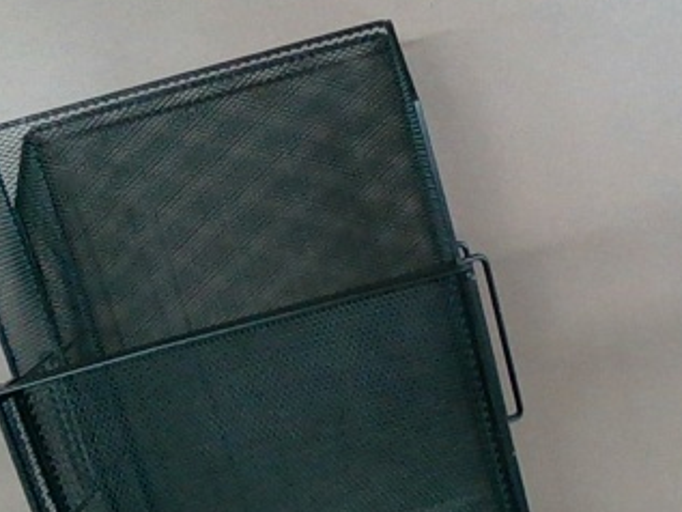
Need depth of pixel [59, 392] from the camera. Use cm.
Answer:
47.3 centimeters
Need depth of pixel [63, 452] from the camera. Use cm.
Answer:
46.4 centimeters
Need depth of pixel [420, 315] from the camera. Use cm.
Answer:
54.6 centimeters
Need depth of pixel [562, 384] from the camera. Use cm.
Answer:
56.8 centimeters
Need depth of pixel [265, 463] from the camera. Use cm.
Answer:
56.2 centimeters
